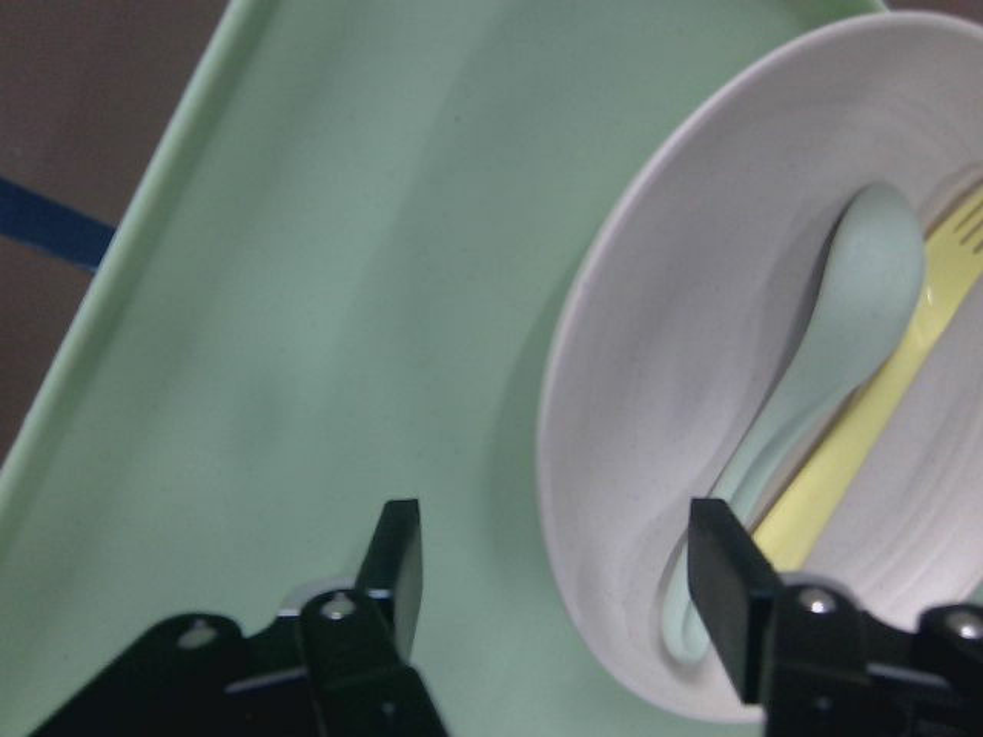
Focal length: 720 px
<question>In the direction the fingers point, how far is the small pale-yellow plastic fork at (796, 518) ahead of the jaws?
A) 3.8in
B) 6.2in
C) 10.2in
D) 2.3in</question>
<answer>D)</answer>
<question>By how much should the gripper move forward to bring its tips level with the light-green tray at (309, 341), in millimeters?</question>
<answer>7mm</answer>
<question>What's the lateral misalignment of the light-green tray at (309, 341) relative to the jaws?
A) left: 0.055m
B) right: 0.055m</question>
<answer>A)</answer>
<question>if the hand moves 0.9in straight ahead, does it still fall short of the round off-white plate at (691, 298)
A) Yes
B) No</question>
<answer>A)</answer>
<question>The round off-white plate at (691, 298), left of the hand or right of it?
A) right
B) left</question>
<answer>A)</answer>
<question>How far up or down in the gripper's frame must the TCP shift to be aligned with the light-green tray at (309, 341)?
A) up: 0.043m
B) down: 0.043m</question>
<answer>A)</answer>
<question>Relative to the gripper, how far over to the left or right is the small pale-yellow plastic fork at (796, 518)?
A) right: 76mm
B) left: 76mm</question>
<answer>A)</answer>
